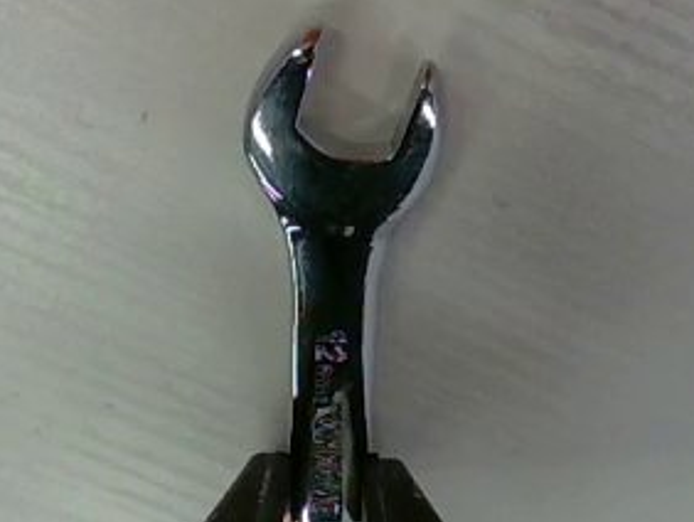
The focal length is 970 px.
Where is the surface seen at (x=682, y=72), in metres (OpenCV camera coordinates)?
(0.043, -0.024, 0.126)

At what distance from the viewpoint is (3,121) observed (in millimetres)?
125

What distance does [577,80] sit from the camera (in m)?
0.126

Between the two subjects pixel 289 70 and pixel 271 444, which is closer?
pixel 289 70

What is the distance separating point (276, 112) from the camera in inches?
4.87

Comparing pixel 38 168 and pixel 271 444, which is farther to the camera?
pixel 271 444

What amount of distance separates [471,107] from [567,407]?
50 mm

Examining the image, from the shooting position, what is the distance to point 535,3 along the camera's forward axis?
0.398 feet

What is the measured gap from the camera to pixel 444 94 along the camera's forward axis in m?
0.126

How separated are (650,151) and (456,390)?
0.145 feet

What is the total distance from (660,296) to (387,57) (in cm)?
5.3

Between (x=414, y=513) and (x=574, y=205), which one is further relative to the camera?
(x=574, y=205)

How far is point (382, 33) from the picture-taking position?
12.2cm

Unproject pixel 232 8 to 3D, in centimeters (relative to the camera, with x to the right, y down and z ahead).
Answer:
(-1.4, -3.0, 12.0)

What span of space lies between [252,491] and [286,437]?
0.095ft

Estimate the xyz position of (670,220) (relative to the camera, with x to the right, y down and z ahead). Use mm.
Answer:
(44, -5, 135)

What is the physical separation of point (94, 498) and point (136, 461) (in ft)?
0.034

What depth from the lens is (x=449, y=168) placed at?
0.428 feet

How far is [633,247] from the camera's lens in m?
0.137

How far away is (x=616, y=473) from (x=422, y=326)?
43 millimetres

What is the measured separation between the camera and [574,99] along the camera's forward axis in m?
0.127
